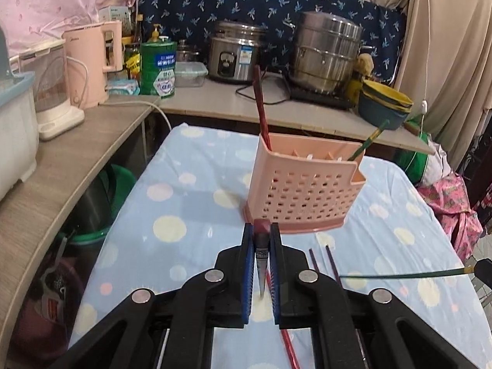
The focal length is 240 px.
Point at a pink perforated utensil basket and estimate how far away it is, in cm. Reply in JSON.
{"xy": [302, 184], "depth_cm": 33.2}
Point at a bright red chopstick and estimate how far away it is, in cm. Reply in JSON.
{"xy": [291, 356], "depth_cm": 21.7}
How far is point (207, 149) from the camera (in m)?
0.541
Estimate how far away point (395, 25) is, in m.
0.986
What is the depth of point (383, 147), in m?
0.891
